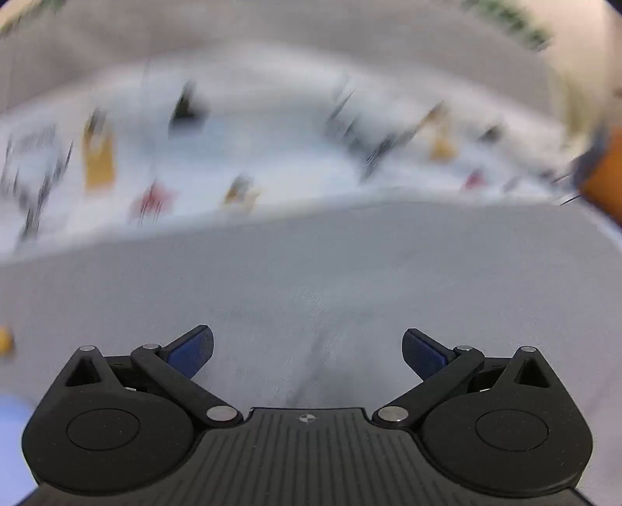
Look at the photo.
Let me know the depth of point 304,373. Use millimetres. 174
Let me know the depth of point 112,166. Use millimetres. 370
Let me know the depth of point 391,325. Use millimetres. 193
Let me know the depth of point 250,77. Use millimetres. 345
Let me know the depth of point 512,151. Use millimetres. 433
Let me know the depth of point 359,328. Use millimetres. 195
